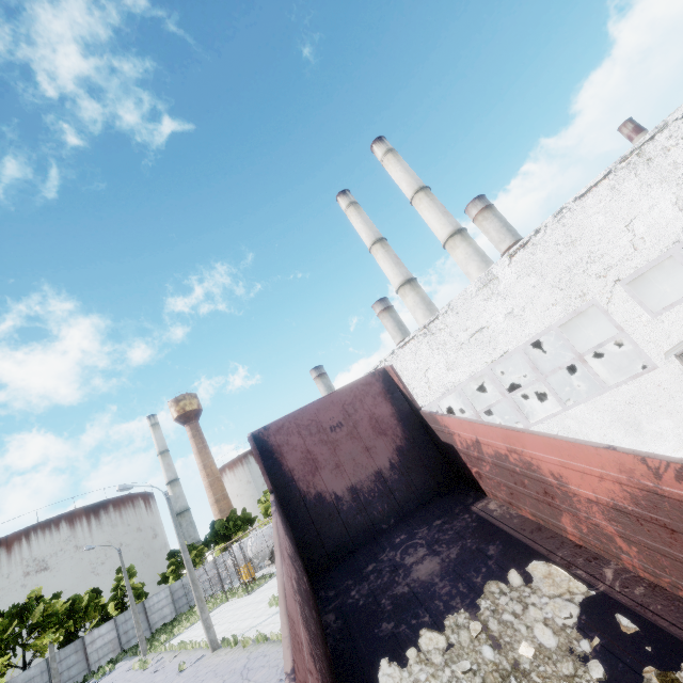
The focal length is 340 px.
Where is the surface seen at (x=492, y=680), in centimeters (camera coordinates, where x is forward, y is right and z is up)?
(289, 128, -287)

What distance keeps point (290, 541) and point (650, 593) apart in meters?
4.03

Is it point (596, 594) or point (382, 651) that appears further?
point (382, 651)

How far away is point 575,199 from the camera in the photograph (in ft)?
33.8

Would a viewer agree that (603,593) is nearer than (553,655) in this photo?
No

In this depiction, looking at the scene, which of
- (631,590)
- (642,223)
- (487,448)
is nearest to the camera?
(631,590)

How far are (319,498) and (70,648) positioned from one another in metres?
49.4

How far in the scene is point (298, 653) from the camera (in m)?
2.50

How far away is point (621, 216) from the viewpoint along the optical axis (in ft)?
31.6

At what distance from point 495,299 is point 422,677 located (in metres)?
11.1

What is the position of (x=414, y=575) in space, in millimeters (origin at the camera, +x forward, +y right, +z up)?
(4457, 954, -3057)

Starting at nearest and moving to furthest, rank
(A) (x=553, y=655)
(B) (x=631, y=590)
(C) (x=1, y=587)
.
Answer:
(A) (x=553, y=655)
(B) (x=631, y=590)
(C) (x=1, y=587)

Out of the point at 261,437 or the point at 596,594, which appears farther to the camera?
the point at 261,437

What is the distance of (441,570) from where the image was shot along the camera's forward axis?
4.34m

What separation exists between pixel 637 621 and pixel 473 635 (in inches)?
54.2

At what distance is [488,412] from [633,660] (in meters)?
30.6

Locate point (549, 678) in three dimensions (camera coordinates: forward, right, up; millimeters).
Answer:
(2730, 1660, -2692)

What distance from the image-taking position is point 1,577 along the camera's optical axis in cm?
7619

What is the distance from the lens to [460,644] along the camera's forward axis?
10.8 feet

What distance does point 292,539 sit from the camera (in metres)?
5.33

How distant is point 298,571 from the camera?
4348 millimetres

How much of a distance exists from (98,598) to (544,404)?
58.1m

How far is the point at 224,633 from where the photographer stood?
2109 centimetres
